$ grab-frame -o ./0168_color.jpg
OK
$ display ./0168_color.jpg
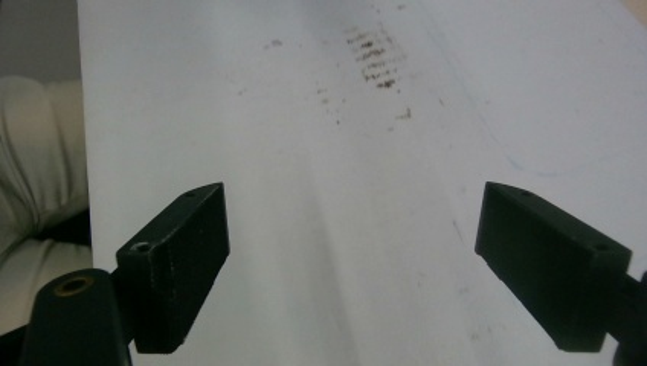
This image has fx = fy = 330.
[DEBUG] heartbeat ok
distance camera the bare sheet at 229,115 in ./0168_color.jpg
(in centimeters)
About 26.0cm
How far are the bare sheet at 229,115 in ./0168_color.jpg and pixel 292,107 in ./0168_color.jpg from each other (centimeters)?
About 4.9cm
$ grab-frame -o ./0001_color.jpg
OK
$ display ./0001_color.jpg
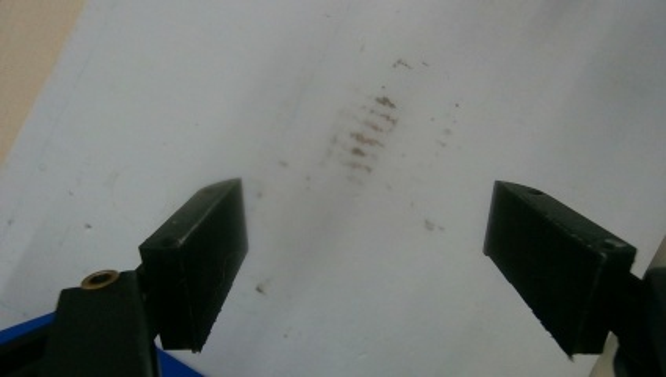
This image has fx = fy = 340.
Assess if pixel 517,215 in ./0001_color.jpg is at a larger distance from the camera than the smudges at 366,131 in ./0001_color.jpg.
No
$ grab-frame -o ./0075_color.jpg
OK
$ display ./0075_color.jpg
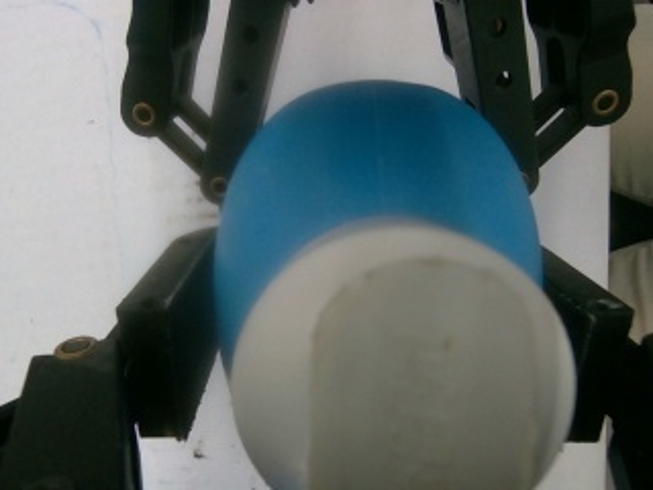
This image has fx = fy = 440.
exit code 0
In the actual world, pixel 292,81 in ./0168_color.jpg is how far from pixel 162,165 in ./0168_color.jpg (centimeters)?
About 12.1cm
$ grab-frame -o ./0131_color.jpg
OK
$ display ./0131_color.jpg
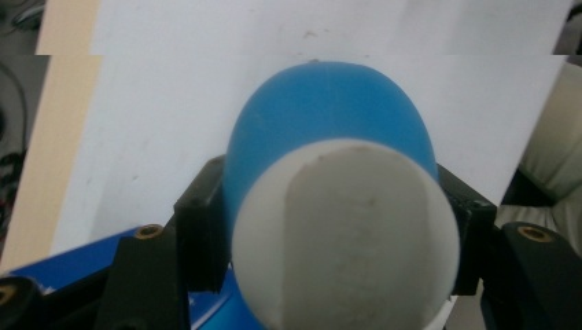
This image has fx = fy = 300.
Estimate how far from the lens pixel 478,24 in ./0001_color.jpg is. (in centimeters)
About 26.8cm
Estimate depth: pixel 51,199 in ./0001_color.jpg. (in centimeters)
About 28.6cm
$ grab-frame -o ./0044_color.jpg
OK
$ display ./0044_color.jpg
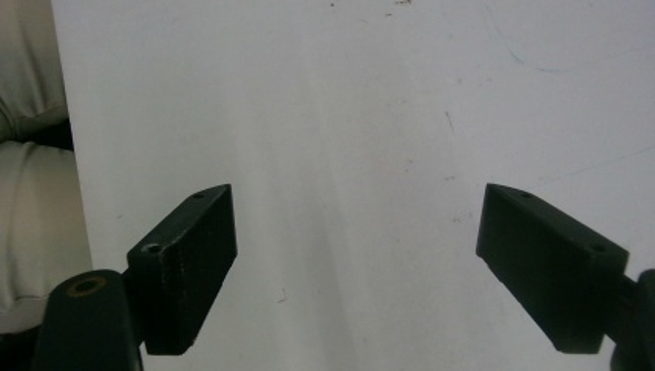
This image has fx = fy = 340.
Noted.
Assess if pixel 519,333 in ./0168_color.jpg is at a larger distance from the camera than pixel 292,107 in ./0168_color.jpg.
No
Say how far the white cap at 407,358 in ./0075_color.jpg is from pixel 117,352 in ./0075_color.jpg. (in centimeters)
About 4.5cm
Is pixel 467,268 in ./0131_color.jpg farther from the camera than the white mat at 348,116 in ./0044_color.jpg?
No
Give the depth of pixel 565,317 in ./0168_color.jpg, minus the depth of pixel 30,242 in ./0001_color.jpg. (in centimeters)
-21.6cm
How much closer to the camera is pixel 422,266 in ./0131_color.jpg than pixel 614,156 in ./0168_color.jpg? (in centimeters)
19.5cm
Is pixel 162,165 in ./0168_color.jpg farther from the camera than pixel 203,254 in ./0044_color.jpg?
Yes
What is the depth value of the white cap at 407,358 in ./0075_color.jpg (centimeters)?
About 5.9cm
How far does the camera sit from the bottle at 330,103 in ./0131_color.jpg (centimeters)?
About 7.6cm
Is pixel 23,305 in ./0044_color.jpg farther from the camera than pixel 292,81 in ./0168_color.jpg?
Yes
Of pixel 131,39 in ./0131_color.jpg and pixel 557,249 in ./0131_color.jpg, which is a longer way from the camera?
Pixel 131,39 in ./0131_color.jpg
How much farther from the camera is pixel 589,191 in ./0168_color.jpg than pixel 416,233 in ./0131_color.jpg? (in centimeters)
18.3cm
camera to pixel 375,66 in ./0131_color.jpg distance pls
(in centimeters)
About 32.5cm
